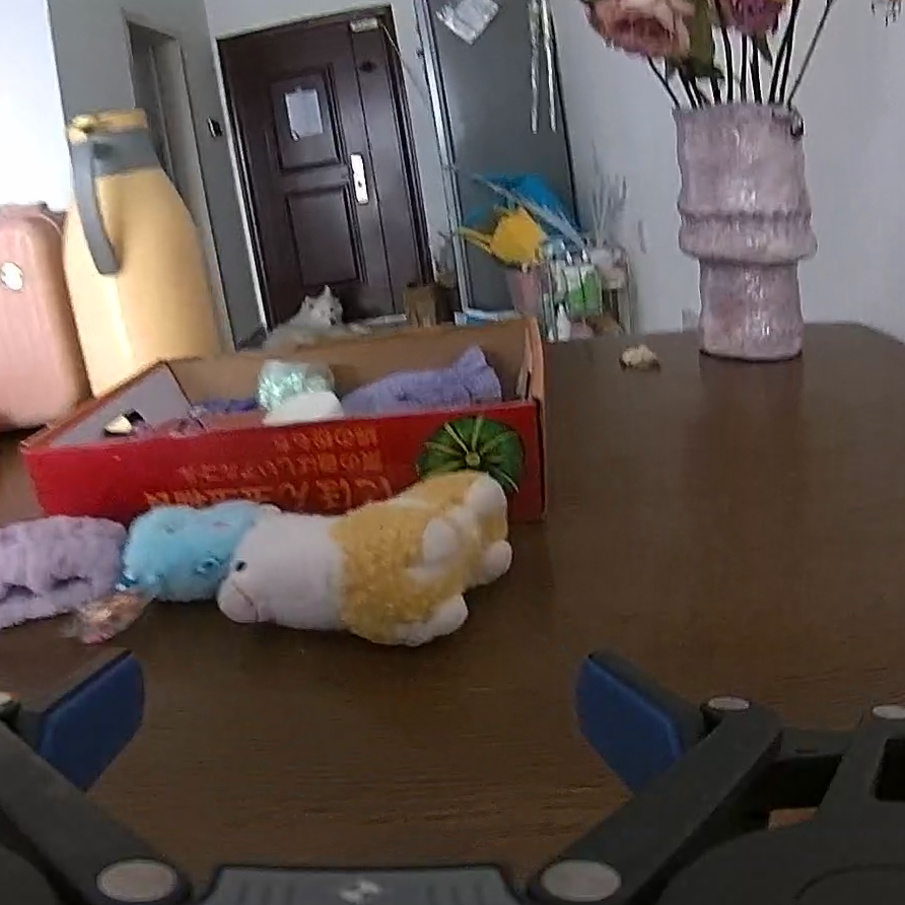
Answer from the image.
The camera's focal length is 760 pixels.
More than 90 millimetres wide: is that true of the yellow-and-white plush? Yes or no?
no
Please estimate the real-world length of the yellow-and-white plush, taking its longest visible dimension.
137 millimetres
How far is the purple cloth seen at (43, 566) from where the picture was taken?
381 millimetres
